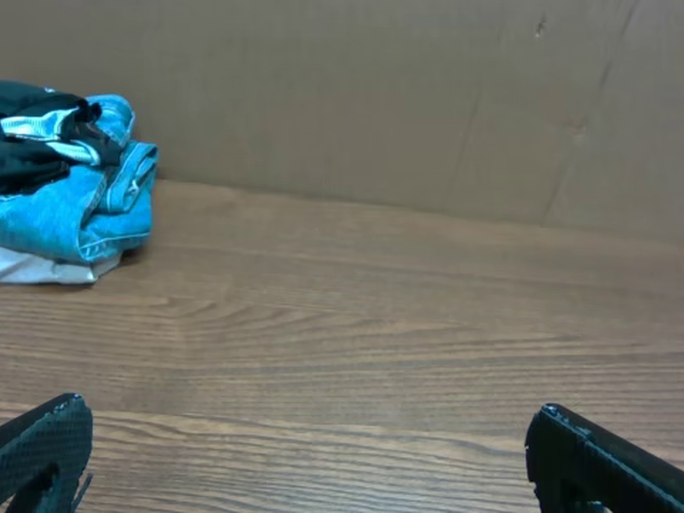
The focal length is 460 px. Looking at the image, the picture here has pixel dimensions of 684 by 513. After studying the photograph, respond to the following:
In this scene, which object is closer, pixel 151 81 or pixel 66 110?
pixel 66 110

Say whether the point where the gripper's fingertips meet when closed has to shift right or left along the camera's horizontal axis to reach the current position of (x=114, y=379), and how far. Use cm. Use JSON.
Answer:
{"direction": "left", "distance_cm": 14.7}

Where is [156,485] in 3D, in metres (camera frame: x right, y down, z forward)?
(-0.103, 0.126, 0.247)

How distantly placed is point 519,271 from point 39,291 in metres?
0.483

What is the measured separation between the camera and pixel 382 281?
1.543ft

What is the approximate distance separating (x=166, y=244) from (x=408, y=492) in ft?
1.067

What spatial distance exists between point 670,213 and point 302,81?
0.545 m

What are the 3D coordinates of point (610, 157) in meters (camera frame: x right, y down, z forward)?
(0.352, -0.130, 0.626)

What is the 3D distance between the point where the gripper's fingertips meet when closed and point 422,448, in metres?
0.234

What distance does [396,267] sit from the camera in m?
0.501

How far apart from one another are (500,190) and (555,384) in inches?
12.84

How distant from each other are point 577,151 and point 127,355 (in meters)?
0.586

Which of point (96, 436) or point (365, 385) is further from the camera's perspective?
point (365, 385)

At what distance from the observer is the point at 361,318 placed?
0.412m

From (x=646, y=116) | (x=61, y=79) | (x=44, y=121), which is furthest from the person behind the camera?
(x=646, y=116)

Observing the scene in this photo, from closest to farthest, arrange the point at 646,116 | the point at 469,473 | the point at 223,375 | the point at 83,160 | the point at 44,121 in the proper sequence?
the point at 469,473, the point at 223,375, the point at 83,160, the point at 44,121, the point at 646,116

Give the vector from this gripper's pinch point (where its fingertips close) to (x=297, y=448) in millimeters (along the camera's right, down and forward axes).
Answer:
(-21, 85, 190)

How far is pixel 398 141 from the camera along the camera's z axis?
1.956 feet

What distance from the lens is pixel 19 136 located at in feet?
1.260

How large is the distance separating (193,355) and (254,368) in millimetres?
46

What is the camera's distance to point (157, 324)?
14.07 inches

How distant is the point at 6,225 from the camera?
13.17 inches

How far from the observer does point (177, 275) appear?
0.419m

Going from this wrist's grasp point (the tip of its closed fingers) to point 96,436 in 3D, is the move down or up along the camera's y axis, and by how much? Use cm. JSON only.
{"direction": "down", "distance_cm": 7.4}

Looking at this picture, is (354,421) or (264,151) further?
(264,151)

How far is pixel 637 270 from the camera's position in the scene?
59.4 cm

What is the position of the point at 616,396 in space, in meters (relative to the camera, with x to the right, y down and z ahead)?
(0.219, 0.112, 0.381)
